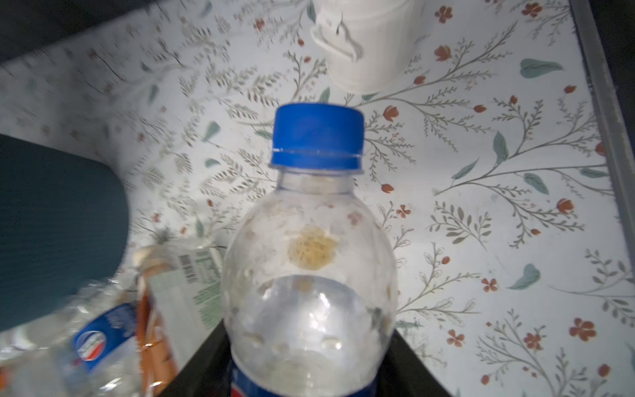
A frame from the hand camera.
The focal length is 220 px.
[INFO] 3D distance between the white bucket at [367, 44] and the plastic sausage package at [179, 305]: 27.2 cm
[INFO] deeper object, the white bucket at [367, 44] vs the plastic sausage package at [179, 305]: the plastic sausage package
